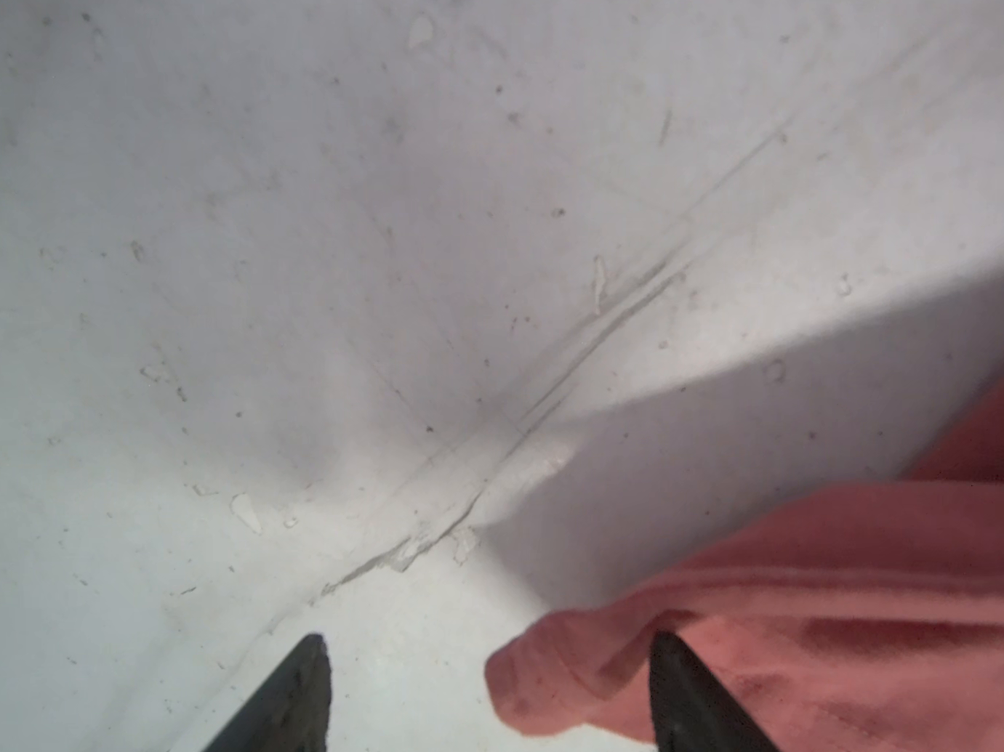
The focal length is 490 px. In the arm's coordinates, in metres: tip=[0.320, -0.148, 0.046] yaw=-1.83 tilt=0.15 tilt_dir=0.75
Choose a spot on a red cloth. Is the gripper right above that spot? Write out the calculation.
Red cloth: at (950, 627)
Spot straight below the gripper: (512, 562)
Error right in the picture ≈ 0.086 m
Error up in the picture ≈ 0.007 m, ignoring height (the point only appears below the landing spot because of the viewpoint)
Picture right, in the arm's axes = (cos(yaw), sin(yaw)) = (cos(-1.83), sin(-1.83)) = (-0.256, -0.967)
Picture up, in the arm's axes = (-sin(yaw), cos(yaw)) = (0.967, -0.256)
Move = error right * picture right + error up * picture up = 0.086 * (-0.256, -0.967) + 0.007 * (0.967, -0.256) = (-0.015, -0.085) m
Goal = tip + move = (0.320, -0.148) + (-0.015, -0.085) = (0.305, -0.233) m
Distance to move = sqrt((-0.015)^2 + (-0.085)^2) = 0.086 m
Lined up (within 0.02 m)? 0.086 >= 0.02, so no
